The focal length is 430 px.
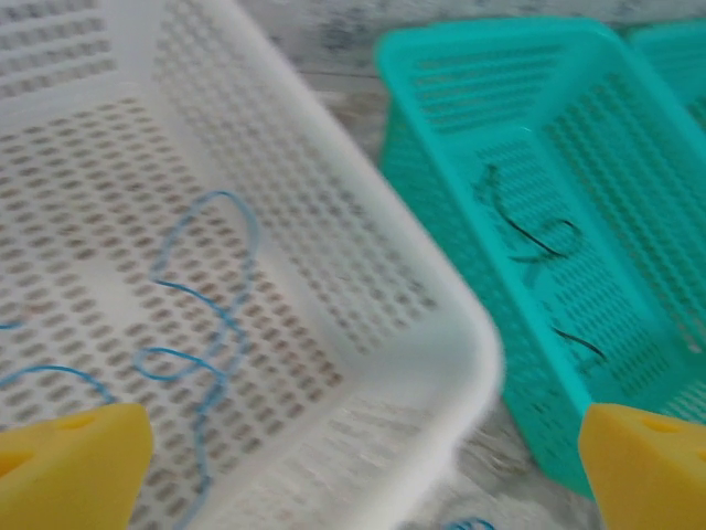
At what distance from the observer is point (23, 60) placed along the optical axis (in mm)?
264

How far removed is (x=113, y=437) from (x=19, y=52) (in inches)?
11.38

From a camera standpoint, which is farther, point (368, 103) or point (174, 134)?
point (368, 103)

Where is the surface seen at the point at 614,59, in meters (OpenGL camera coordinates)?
(0.226, 0.181, -0.376)

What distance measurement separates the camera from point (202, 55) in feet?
0.876

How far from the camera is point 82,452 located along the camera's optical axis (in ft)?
0.239

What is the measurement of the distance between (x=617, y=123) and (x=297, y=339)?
34.2 cm

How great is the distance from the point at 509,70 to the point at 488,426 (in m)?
0.288

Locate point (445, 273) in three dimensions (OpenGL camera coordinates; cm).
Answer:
(4.4, -0.4, -21.8)

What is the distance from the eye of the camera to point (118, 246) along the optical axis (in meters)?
0.269

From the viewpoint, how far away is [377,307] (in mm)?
254

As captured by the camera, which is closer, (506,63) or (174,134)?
(174,134)

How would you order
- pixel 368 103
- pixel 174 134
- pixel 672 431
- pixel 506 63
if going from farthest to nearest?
pixel 368 103 > pixel 506 63 > pixel 174 134 > pixel 672 431

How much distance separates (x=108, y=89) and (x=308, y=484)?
0.960ft

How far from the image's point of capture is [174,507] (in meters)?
0.226

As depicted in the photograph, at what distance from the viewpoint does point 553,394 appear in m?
0.249

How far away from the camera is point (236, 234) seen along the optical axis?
29.7 cm

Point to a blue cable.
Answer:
(224, 314)
